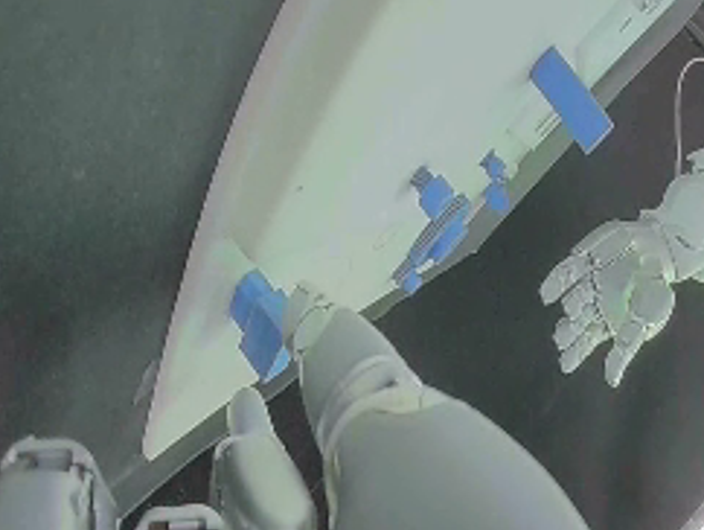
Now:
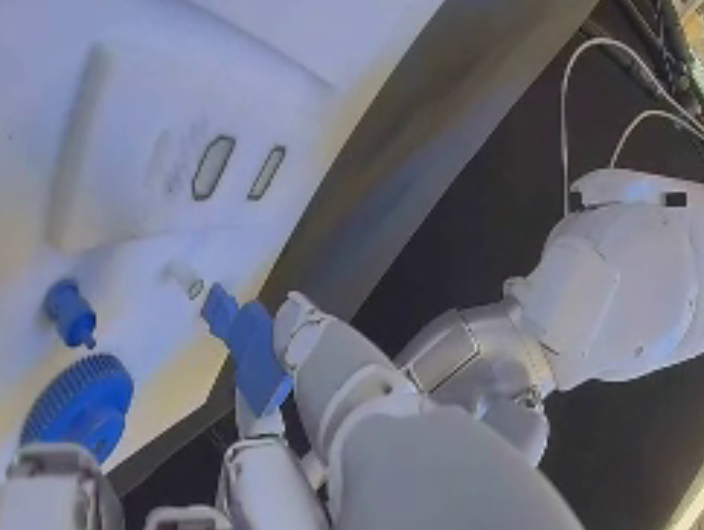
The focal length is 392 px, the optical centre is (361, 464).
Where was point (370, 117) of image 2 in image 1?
hidden
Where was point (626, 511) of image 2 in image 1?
[694, 451]
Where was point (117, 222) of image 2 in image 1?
[517, 137]
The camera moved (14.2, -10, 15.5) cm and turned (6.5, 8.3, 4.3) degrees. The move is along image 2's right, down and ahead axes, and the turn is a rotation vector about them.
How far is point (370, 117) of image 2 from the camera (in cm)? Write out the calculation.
Match in image 1: hidden, so can't triangulate
Estimated depth ≈ 21.0 cm
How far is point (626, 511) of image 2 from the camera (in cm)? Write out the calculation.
Match in image 1: (694, 451)
Lens distortion: too large to triangulate
Estimated depth ≈ 102.3 cm
